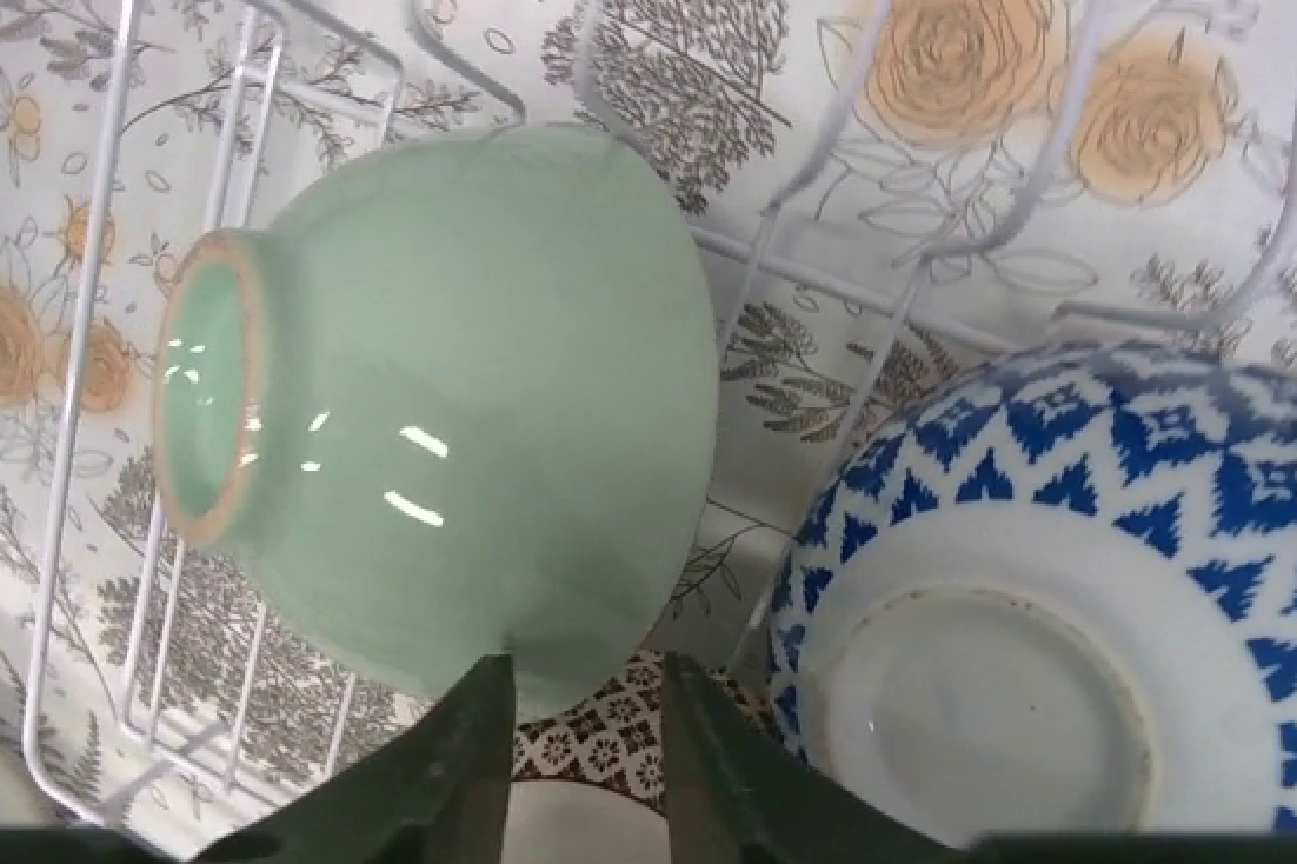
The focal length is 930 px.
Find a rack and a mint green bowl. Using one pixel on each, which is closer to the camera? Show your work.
Rack: at (135, 721), depth ≈ 31.4 cm
Mint green bowl: at (439, 394), depth ≈ 13.6 cm
Depths: 13.6 < 31.4
Answer: mint green bowl
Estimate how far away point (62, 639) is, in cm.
31.6
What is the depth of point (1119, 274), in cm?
18.8
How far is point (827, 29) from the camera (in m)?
0.195
